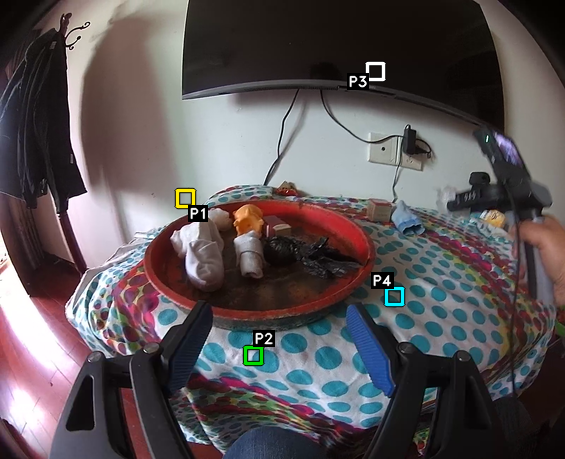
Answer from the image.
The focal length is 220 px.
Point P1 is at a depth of 71.9cm.
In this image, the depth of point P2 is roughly 18.1cm.
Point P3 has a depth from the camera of 35.4cm.
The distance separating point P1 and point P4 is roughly 71.6cm.
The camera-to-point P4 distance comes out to 24.4cm.
